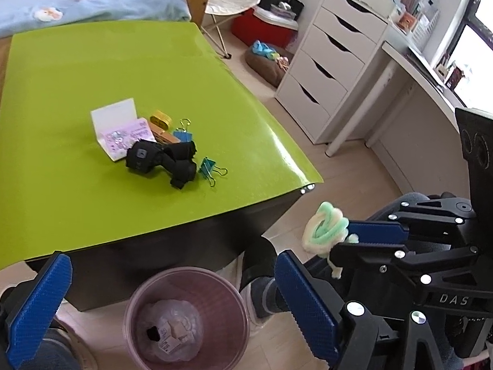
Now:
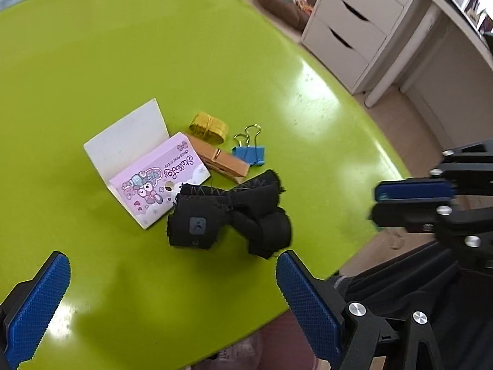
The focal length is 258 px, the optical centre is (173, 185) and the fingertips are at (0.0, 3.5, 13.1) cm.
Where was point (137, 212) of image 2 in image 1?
[111, 151]
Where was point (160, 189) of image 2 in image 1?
[126, 142]
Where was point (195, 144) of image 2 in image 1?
[151, 125]
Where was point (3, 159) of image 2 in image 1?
[36, 119]
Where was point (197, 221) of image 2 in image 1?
[142, 151]
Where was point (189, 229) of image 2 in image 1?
[137, 154]
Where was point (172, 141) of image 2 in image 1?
[138, 121]
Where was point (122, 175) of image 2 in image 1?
[107, 130]
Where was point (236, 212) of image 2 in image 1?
[164, 153]
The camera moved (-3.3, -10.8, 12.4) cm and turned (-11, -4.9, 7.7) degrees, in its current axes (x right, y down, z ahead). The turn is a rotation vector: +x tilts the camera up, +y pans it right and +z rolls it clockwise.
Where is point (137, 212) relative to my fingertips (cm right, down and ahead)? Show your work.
In image 1: (111, 151)
Lens distortion: small
Without the rotation = (111, 151) rotated by (11, 4.9, -7.7) degrees = (124, 107)
Shift in y = 107 − 212 = -105 px
Pixels from centre = 107 − 185 = -78 px
Depth = (focal length × move down − pixels from centre × move ahead) / shift = (258 × (-10.8) − (-78) × 12.4) / (-105) = (-2786.4 − (-967.2)) / (-105) = -1819.2 / (-105) = 17.3 cm
Right of the camera = (x − centre x) × depth / focal length = (137 − 173) × 17.3 / 258 = -2.4 cm
Down from the camera = (y − centre y) × depth / focal length = (212 − 185) × 17.3 / 258 = 1.8 cm
From the fingertips = (right, down, depth) − fingertips = (-2.4, 1.8, 17.3) − (0.0, 3.5, 13.1) = (-2.4, -1.7, 4.2) cm
Between the fingers? no
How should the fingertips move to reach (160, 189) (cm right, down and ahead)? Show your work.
In image 1: (126, 142)
Lens distortion: small
Without the rotation = (126, 142) rotated by (11, 4.9, -7.7) degrees = (138, 95)
Shift in y = 95 − 189 = -94 px
Pixels from centre = 95 − 185 = -90 px
Depth = (focal length × move down − pixels from centre × move ahead) / shift = (258 × (-10.8) − (-90) × 12.4) / (-94) = (-2786.4 − (-1116)) / (-94) = -1670.4 / (-94) = 17.8 cm
Right of the camera = (x − centre x) × depth / focal length = (160 − 173) × 17.8 / 258 = -0.9 cm
Down from the camera = (y − centre y) × depth / focal length = (189 − 185) × 17.8 / 258 = 0.3 cm
From the fingertips = (right, down, depth) − fingertips = (-0.9, 0.3, 17.8) − (0.0, 3.5, 13.1) = (-0.9, -3.2, 4.7) cm
Between the fingers? no
